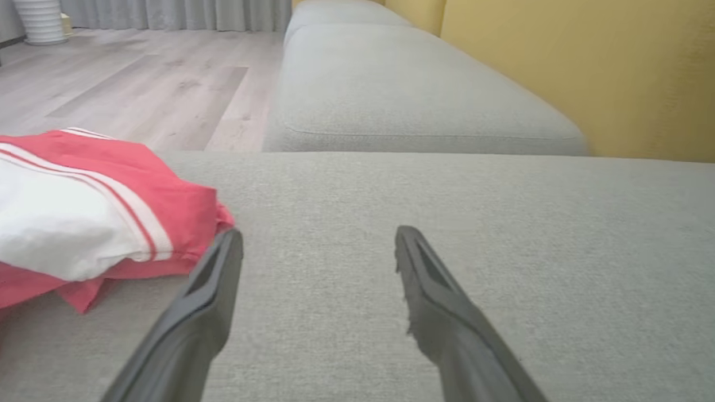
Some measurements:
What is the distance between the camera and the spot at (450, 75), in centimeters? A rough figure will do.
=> 84 cm.
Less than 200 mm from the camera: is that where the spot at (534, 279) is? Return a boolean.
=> False
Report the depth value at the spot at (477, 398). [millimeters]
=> 63 mm.
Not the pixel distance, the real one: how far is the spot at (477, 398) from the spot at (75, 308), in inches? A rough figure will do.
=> 10 in.
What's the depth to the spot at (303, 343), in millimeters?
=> 223 mm.
